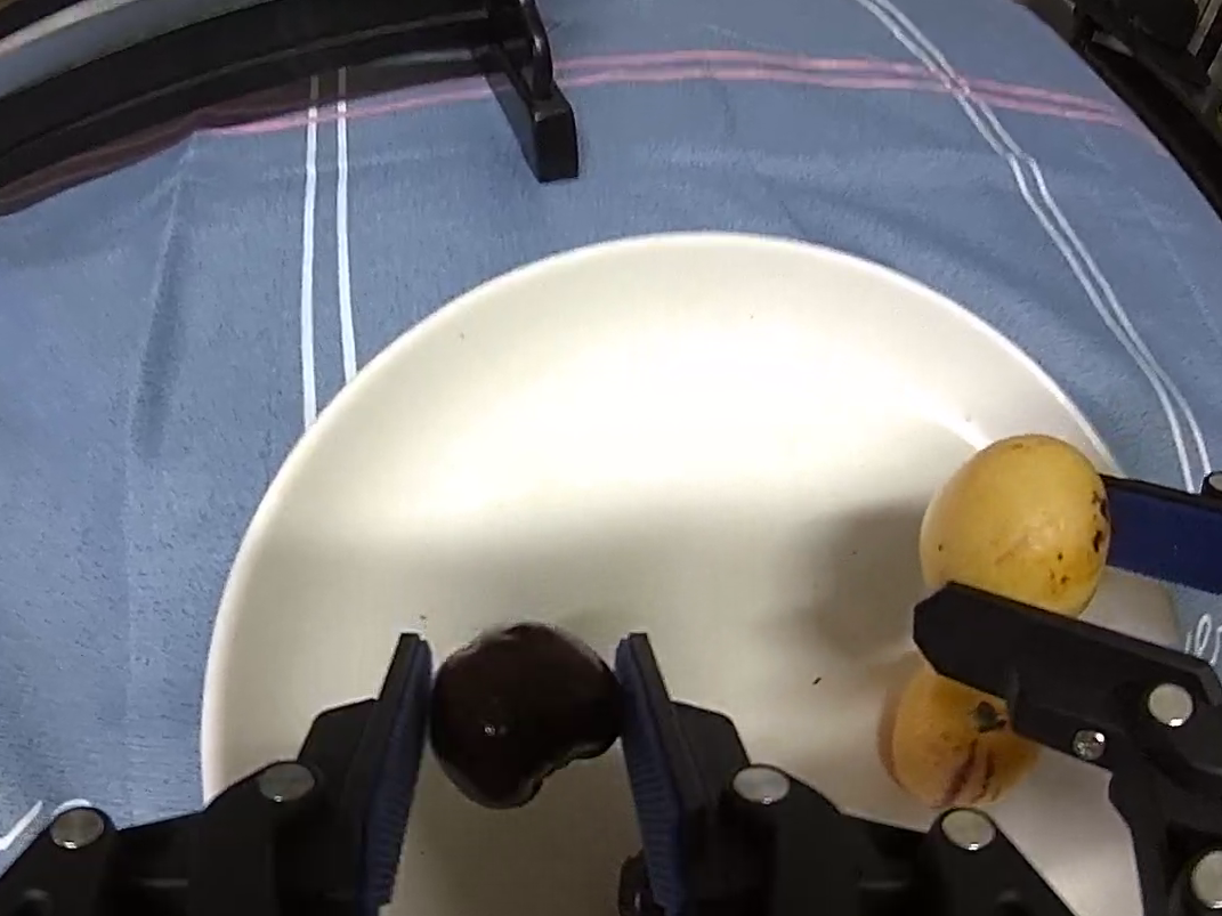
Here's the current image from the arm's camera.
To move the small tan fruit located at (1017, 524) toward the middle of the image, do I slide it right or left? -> left
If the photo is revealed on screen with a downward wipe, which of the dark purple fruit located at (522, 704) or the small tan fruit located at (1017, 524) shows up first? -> the small tan fruit
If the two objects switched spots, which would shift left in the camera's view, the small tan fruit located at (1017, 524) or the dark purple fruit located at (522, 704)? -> the small tan fruit
